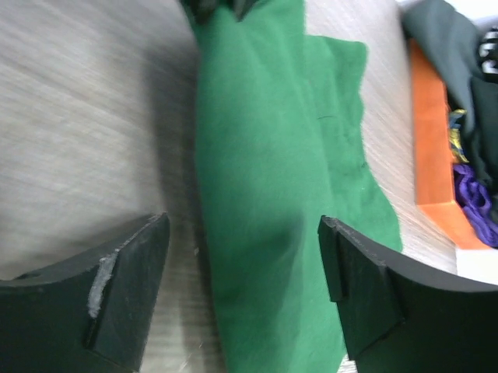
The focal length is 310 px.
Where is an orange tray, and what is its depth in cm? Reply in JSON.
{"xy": [434, 184], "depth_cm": 44.1}
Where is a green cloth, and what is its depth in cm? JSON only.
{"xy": [281, 161], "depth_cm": 15.8}
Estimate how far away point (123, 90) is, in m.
0.153
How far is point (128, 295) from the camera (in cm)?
9.9
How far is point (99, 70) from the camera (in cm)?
14.6
